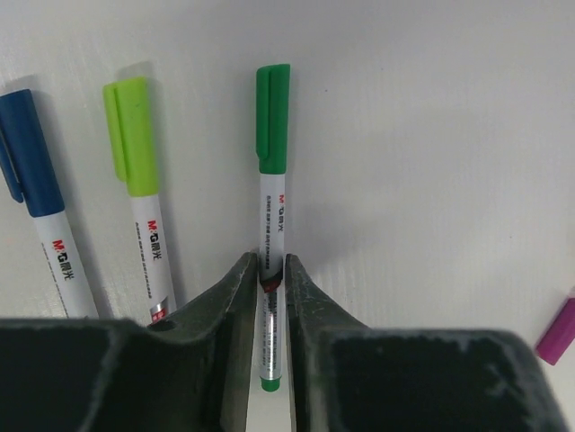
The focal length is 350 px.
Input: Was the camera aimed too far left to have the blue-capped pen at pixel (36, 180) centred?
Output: no
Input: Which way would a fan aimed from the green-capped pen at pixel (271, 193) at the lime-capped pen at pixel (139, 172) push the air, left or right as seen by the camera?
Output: left
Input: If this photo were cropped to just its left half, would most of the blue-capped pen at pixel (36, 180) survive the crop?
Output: yes
